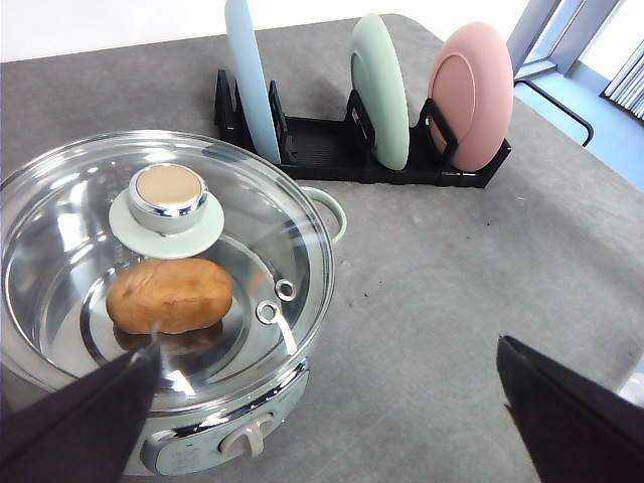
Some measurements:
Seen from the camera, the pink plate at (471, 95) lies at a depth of 59.7 centimeters.
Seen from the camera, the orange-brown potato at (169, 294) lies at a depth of 35.0 centimeters.
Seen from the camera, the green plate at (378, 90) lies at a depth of 54.1 centimeters.
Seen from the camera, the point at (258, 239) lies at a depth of 44.5 centimeters.
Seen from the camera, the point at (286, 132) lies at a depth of 61.2 centimeters.
